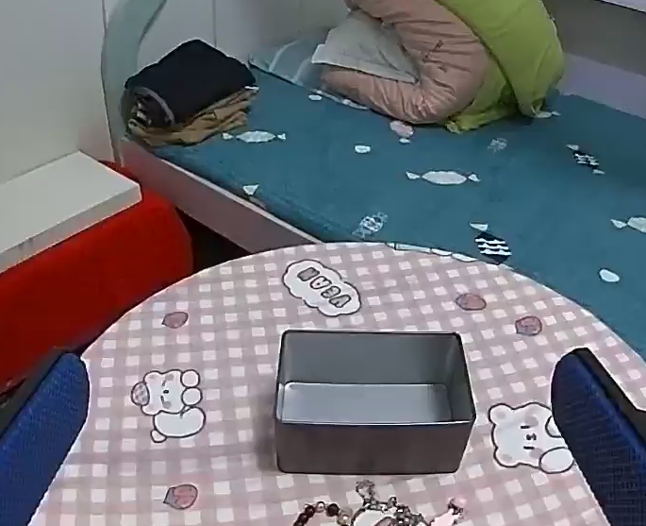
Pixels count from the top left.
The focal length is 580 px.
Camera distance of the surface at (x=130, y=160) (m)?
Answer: 1.57 m
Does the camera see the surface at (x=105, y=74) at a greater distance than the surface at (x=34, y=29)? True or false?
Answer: true
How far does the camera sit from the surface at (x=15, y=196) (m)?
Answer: 1.32 m
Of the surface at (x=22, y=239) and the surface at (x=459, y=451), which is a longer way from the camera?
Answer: the surface at (x=22, y=239)
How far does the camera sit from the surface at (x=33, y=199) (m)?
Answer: 1.32 m
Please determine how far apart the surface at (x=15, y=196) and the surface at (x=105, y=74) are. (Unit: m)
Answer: 0.43 m
